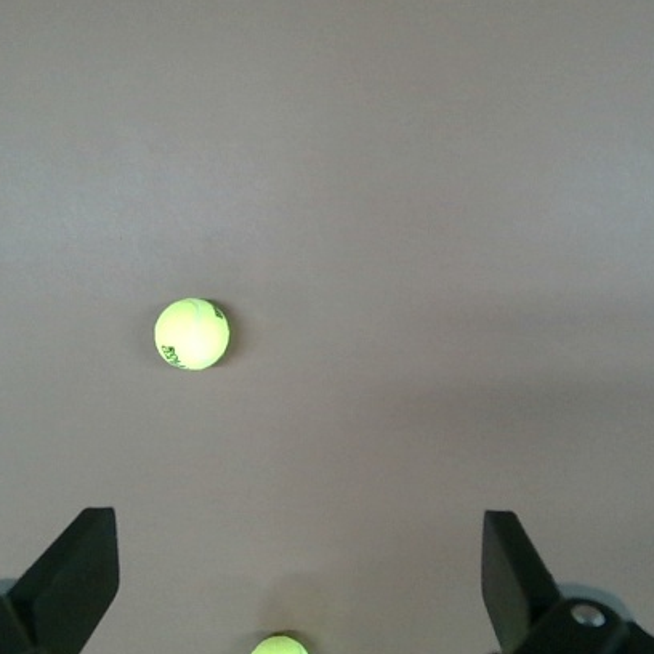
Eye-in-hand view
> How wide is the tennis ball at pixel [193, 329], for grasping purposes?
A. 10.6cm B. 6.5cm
B
